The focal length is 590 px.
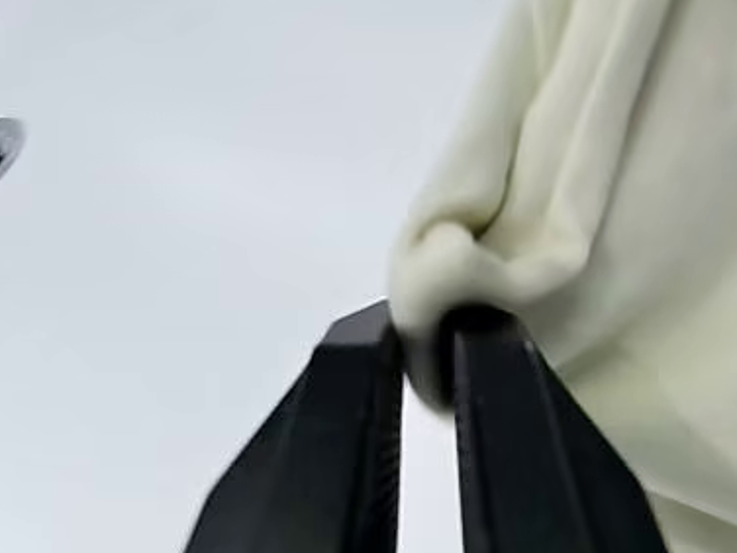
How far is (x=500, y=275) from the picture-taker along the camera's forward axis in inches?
3.47

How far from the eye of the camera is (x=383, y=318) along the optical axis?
84mm

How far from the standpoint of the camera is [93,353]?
0.800ft

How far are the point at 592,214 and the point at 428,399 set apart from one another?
0.054 metres

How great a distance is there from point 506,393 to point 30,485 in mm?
208

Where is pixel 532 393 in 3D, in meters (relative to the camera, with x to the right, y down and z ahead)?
(0.019, 0.013, 0.066)

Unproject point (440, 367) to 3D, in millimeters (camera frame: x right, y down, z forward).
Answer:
(10, 13, 84)

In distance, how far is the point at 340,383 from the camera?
0.070m

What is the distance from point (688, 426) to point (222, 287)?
17.5 centimetres

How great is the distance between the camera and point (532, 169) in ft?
0.369

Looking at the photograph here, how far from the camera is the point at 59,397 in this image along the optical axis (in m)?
0.239

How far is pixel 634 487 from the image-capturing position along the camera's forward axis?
5.6 centimetres

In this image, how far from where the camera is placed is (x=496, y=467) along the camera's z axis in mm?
59

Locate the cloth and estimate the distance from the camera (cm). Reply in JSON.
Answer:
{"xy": [453, 251], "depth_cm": 8.5}

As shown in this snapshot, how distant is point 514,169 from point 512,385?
0.054m
